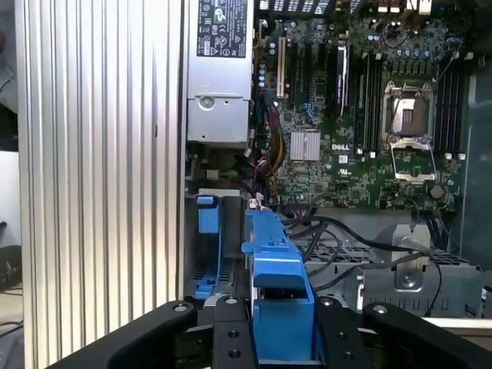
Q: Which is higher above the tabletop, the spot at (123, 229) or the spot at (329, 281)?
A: The spot at (329, 281).
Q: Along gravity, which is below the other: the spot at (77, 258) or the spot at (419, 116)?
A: The spot at (77, 258).
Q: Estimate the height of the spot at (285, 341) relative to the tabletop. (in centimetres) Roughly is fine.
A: 39 centimetres.
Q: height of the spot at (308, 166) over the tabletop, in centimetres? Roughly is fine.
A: 2 centimetres.
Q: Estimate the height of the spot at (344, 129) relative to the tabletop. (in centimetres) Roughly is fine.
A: 2 centimetres.
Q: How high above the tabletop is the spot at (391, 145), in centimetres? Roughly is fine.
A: 3 centimetres.
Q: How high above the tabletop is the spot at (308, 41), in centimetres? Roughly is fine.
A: 2 centimetres.
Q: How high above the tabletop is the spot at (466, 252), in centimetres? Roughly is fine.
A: 3 centimetres.
